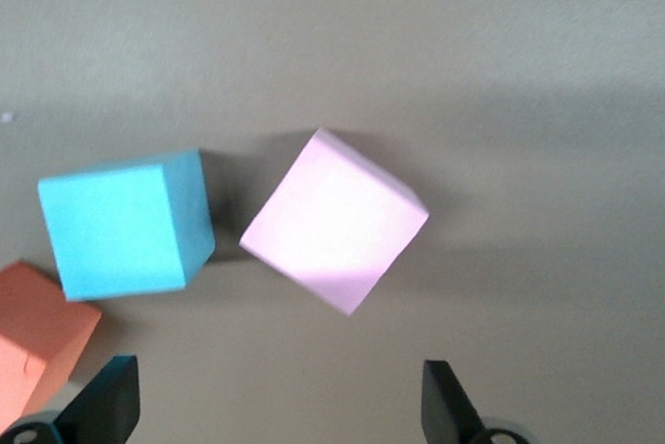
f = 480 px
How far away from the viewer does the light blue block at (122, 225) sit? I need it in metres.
Around 0.224 metres.

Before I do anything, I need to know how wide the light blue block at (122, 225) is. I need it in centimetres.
I'd estimate 8.0 centimetres.

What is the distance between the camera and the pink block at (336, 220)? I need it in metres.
About 0.214 metres from the camera.

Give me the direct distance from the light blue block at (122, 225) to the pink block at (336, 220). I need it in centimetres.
Close to 10.0 centimetres.

